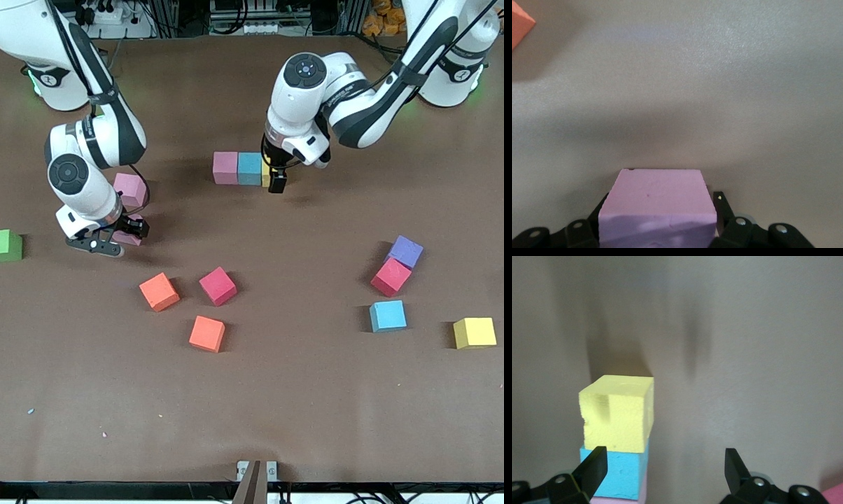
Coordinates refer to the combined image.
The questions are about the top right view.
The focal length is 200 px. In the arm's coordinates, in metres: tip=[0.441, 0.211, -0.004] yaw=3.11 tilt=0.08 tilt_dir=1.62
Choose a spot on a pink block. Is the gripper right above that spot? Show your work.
Pink block: pixel (656, 209)
Spot straight below the gripper: (665, 195)
Gap right in the picture ≈ -0.002 m
Gap up in the picture ≈ 0.024 m (as if seen from straight overhead; perspective puts the point's pixel below the landing spot)
Picture right, in the arm's axes = (cos(yaw), sin(yaw)) = (cos(3.11), sin(3.11)) = (-1.000, 0.032)
Picture up, in the arm's axes = (-sin(yaw), cos(yaw)) = (-0.032, -1.000)
Move = gap right × picture right + gap up × picture up = -0.002 × (-1.000, 0.032) + 0.024 × (-0.032, -1.000) = (0.001, -0.024) m
New position = tip + move = (0.441, 0.211) + (0.001, -0.024) = (0.442, 0.187) m
Length of the move = √(0.001² + (-0.024)²) = 0.024 m
Lined up (within 0.02 m)? 0.024 ≥ 0.02, so no
